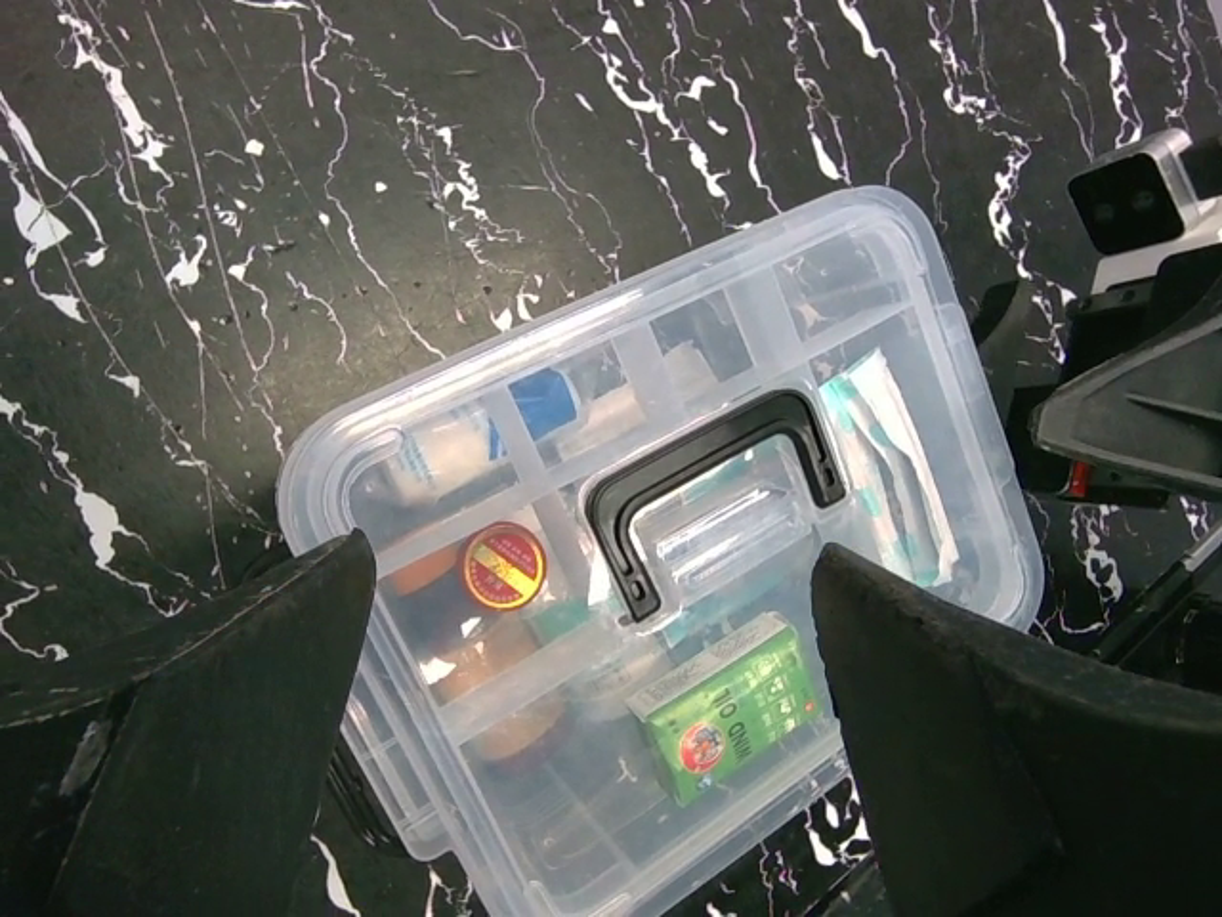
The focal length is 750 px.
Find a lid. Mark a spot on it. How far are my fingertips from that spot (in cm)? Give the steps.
Where the fingertips would meet: at (588, 559), depth ~ 14.9 cm
Lid: at (879, 268), depth ~ 23.7 cm
Ahead = object depth - fingertip depth = 23.7 - 14.9 = 8.8 cm
Right of the fingertips ~ 9.1 cm
Down from the fingertips ~ -8.1 cm
Distance = sqrt(ahead**2 + right**2 + down**2) = sqrt(8.8**2 + 9.1**2 + (-8.1)**2) = 15.0 cm
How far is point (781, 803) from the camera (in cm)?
23.2
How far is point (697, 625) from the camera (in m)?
0.216
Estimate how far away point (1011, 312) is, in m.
0.341
